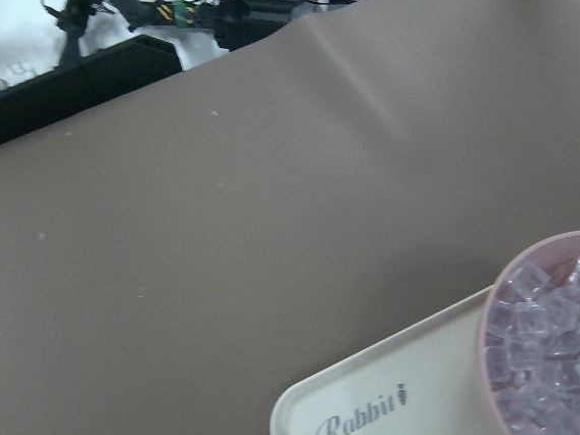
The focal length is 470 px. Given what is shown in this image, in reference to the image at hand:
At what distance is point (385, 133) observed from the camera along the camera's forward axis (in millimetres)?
521

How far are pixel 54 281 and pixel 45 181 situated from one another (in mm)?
116

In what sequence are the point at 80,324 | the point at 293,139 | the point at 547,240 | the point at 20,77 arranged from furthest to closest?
1. the point at 20,77
2. the point at 293,139
3. the point at 80,324
4. the point at 547,240

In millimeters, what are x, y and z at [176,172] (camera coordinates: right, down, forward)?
(-120, -48, 504)

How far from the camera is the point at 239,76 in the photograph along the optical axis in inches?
22.07

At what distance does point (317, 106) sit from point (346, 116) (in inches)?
1.42

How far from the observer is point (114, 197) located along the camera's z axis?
491 mm

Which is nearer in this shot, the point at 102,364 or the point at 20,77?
the point at 102,364

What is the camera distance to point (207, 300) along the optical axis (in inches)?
17.34

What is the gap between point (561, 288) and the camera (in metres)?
0.379

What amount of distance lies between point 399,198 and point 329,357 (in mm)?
176

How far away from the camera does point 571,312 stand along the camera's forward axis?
366 mm

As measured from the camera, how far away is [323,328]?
0.427 meters

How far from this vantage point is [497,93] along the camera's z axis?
1.778ft

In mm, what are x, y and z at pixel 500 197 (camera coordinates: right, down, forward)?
(215, -20, 483)

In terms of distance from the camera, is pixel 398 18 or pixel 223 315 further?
pixel 398 18

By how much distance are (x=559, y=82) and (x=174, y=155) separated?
0.448m

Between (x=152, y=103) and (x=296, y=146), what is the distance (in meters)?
0.175

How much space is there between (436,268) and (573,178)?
184mm

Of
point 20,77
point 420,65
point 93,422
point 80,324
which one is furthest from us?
point 20,77

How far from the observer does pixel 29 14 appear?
69.3 cm

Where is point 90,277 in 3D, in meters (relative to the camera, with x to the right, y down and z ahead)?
(-0.190, 0.057, 0.453)

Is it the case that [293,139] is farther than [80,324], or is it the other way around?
[293,139]
